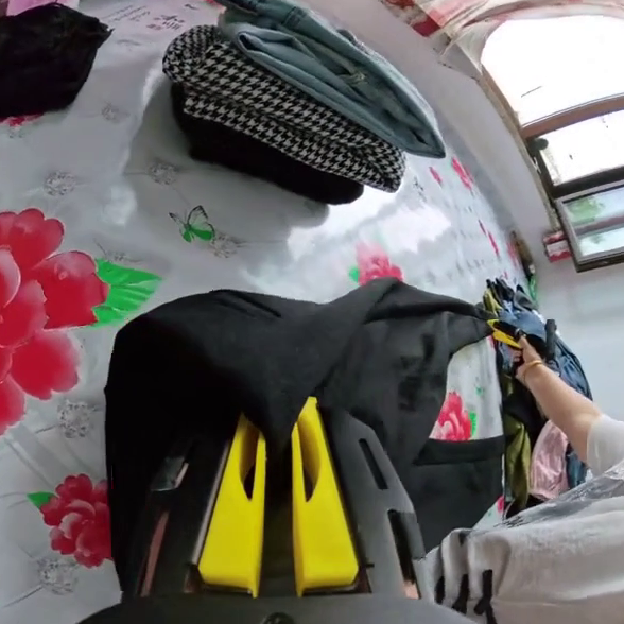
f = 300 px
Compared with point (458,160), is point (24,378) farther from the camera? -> No.
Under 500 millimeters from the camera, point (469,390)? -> No.
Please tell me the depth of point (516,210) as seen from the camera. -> 2218 millimeters.
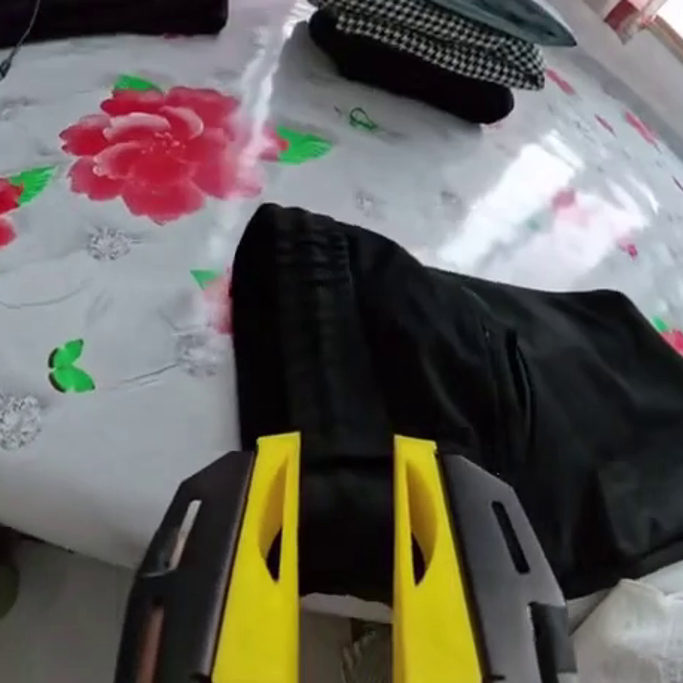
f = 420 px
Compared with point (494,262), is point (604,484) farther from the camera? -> No.
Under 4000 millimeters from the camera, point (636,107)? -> Yes.
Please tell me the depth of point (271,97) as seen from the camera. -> 516 millimeters.
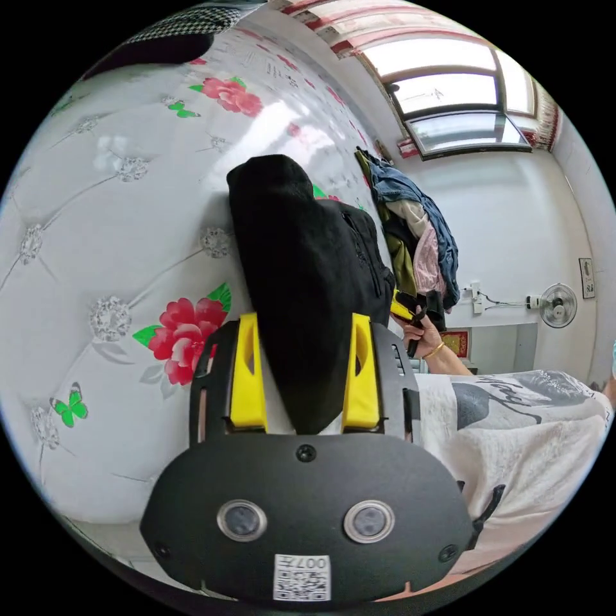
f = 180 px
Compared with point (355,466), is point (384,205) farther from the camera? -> Yes.
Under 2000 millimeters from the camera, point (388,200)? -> Yes.
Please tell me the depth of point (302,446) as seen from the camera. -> 49 millimeters.
